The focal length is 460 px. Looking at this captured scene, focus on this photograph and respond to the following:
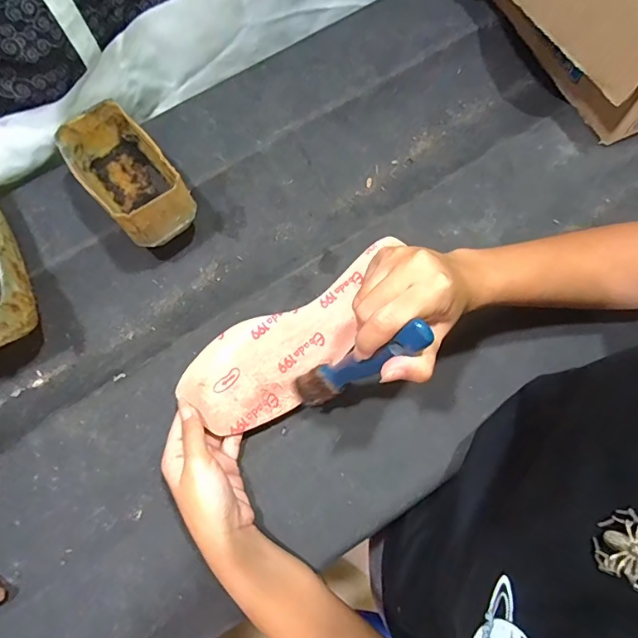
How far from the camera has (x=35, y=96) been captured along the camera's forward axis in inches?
21.74

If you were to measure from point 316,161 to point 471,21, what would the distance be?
24.3 cm

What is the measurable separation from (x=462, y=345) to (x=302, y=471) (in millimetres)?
180

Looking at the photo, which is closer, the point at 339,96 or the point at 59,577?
the point at 59,577

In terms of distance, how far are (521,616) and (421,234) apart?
0.323 metres

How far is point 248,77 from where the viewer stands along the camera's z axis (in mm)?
504

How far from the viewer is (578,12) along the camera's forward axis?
15.64 inches

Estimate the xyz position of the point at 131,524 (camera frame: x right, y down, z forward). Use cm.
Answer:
(-15.8, 17.2, 38.8)

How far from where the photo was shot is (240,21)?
68.4cm

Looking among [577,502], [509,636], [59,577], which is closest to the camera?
[509,636]

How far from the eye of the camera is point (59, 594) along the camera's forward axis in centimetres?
37.2

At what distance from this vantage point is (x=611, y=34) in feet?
1.258

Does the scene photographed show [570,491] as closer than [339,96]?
Yes

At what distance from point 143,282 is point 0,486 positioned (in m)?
0.221

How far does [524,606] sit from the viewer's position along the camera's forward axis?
209mm

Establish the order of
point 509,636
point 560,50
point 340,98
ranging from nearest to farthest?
point 509,636
point 560,50
point 340,98

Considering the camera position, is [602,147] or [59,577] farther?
[602,147]

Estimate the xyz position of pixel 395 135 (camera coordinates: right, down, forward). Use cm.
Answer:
(8.5, -20.5, 51.6)

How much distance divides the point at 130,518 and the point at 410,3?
61.2 cm

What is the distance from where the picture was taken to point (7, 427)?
0.430 meters

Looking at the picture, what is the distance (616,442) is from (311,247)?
322 mm

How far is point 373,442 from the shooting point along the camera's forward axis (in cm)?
39.7

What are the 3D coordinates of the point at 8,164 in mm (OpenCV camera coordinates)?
(-403, -200, 599)
